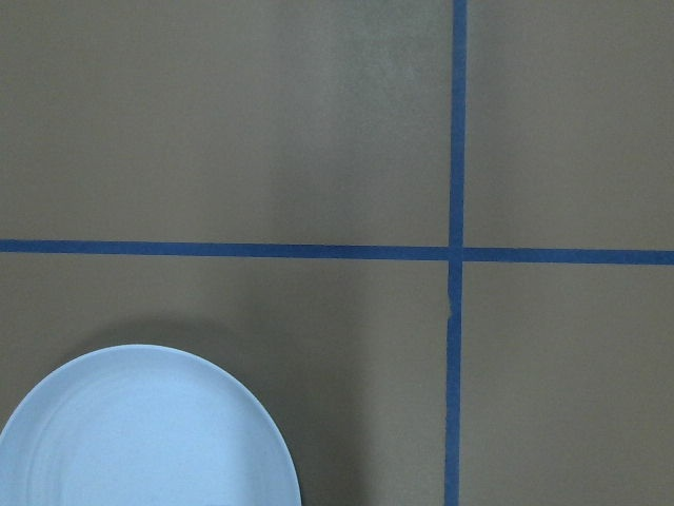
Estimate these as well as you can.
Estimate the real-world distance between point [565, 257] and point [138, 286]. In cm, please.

30.8

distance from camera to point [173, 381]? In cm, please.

34.6

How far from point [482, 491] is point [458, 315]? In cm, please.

12.3

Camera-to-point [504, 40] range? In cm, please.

34.8

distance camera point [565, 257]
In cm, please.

33.8

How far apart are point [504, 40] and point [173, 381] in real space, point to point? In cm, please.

33.9

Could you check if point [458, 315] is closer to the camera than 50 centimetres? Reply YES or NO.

YES

